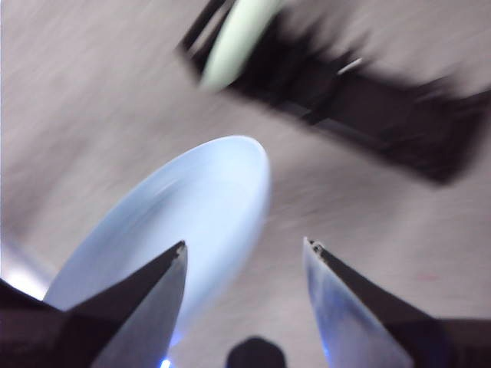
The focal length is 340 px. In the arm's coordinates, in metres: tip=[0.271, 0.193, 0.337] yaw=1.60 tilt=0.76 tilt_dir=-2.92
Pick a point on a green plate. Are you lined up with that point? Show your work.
Green plate: at (238, 39)
Where the gripper would land if lowered straight down: (297, 298)
Error right in the picture ≈ -0.043 m
Error up in the picture ≈ 0.258 m
Picture right, in the arm's axes = (cos(yaw), sin(yaw)) = (cos(1.60), sin(1.60)) = (-0.029, 1.000)
Picture up, in the arm's axes = (-sin(yaw), cos(yaw)) = (-1.000, -0.029)
Move = error right * picture right + error up * picture up = -0.043 * (-0.029, 1.000) + 0.258 * (-1.000, -0.029) = (-0.257, -0.050) m
Goal = tip + move = (0.271, 0.193) + (-0.257, -0.050) = (0.014, 0.143) m
Length of the move = sqrt((-0.257)^2 + (-0.050)^2) = 0.262 m
Lined up (within 0.02 m)? 0.262 >= 0.02, so no
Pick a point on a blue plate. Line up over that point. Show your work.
Blue plate: at (192, 208)
Where the gripper would land if lowered straight down: (297, 298)
Error right in the picture ≈ -0.102 m
Error up in the picture ≈ 0.085 m
Picture right, in the arm's axes = (cos(yaw), sin(yaw)) = (cos(1.60), sin(1.60)) = (-0.029, 1.000)
Picture up, in the arm's axes = (-sin(yaw), cos(yaw)) = (-1.000, -0.029)
Move = error right * picture right + error up * picture up = -0.102 * (-0.029, 1.000) + 0.085 * (-1.000, -0.029) = (-0.082, -0.104) m
Goal = tip + move = (0.271, 0.193) + (-0.082, -0.104) = (0.189, 0.089) m
Length of the move = sqrt((-0.082)^2 + (-0.104)^2) = 0.132 m
Lined up already (within 0.02 m)? 0.132 >= 0.02, so no
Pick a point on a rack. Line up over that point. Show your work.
Rack: at (368, 100)
Where the gripper would land if lowered straight down: (297, 298)
Error right in the picture ≈ 0.111 m
Error up in the picture ≈ 0.261 m
Picture right, in the arm's axes = (cos(yaw), sin(yaw)) = (cos(1.60), sin(1.60)) = (-0.029, 1.000)
Picture up, in the arm's axes = (-sin(yaw), cos(yaw)) = (-1.000, -0.029)
Move = error right * picture right + error up * picture up = 0.111 * (-0.029, 1.000) + 0.261 * (-1.000, -0.029) = (-0.264, 0.103) m
Goal = tip + move = (0.271, 0.193) + (-0.264, 0.103) = (0.007, 0.296) m
Length of the move = sqrt((-0.264)^2 + 0.103^2) = 0.283 m
Lined up already (within 0.02 m)? 0.283 >= 0.02, so no
